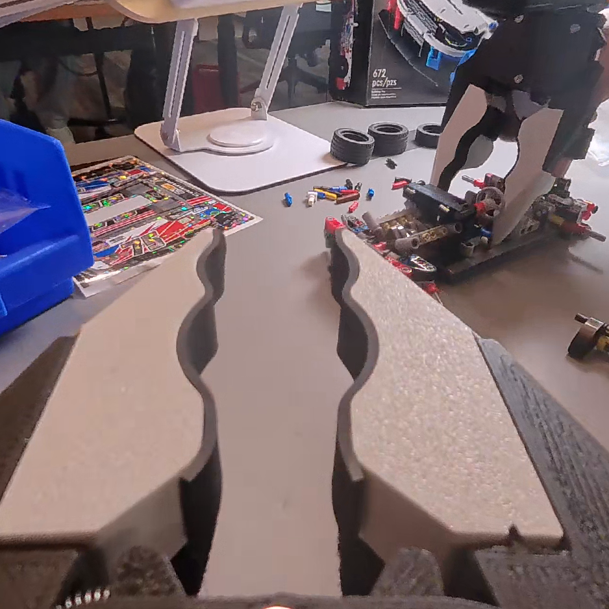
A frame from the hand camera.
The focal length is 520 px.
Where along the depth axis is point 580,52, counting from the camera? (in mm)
Approx. 339mm
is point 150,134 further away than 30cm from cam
Yes
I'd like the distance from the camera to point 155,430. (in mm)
Approx. 76mm
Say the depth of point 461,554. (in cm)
Approx. 6.5cm
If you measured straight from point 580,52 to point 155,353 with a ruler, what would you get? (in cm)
Approx. 36.3cm
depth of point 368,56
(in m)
Approx. 0.657m
